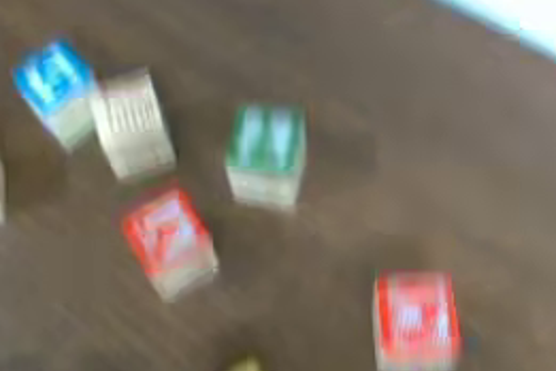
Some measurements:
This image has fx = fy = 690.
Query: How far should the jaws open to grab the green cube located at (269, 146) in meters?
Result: 0.033 metres
